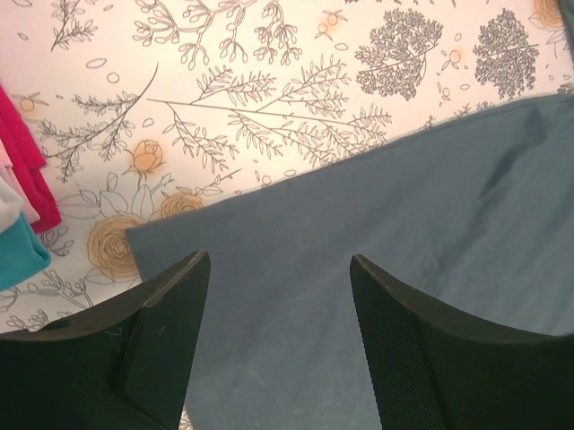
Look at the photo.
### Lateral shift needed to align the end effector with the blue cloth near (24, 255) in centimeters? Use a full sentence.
The lateral offset of the blue cloth near (24, 255) from the gripper fingertips is 11.2 cm to the left.

